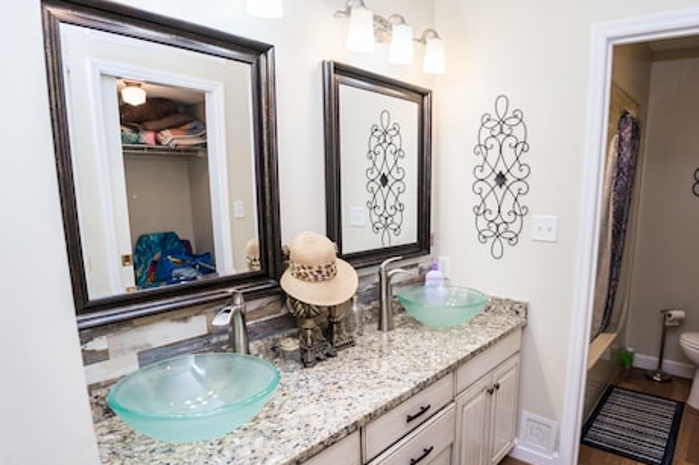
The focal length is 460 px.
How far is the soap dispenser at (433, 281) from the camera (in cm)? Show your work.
Endpoints: (437, 262), (433, 305)
True size: about 22.5 cm
Size in pixels = sqrt((437 - 433)^2 + (305 - 262)^2) = 43 px
Distance from the camera = focal length * true size / size in pixels = 460 * 22.5 / 43 = 240.7 cm
